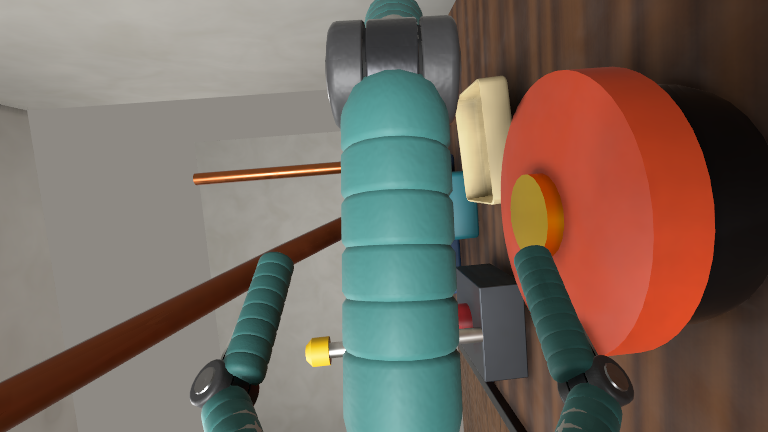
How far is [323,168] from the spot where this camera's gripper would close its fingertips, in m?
1.264

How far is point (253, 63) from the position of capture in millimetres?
1978

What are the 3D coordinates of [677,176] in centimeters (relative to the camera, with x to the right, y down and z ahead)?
(12.8, -1.7, 16.7)

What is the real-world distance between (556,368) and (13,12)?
6.181 feet

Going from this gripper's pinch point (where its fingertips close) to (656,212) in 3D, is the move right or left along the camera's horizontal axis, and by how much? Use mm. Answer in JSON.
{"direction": "right", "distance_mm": 112}

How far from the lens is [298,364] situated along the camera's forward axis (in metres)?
5.394

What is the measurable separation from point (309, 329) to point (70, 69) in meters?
4.225

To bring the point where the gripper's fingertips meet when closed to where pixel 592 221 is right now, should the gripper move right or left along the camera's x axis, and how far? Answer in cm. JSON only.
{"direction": "right", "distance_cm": 10.3}

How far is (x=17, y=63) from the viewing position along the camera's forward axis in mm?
1718

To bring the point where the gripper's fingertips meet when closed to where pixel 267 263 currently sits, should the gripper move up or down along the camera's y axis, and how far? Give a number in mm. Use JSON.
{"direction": "down", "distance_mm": 23}

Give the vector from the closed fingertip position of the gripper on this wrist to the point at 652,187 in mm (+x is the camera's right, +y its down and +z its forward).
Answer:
(111, -7, 34)

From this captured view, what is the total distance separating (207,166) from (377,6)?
5578 millimetres

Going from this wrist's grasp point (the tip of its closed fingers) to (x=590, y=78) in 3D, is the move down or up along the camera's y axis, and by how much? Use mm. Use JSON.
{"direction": "up", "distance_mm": 67}

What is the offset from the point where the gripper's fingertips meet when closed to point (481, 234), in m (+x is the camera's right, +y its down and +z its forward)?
(0.164, 0.037, 0.534)

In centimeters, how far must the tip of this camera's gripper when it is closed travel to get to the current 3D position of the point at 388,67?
8.9

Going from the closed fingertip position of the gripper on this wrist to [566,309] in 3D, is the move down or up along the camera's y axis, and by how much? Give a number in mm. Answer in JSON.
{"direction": "down", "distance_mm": 35}

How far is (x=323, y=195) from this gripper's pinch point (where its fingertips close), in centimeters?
517.2

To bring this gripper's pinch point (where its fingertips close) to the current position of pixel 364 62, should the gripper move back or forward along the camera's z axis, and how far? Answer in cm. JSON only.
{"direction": "back", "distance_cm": 8.7}

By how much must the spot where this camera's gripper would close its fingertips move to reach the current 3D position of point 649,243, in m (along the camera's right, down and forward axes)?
(0.111, 0.017, 0.036)

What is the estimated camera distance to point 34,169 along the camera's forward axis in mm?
2534
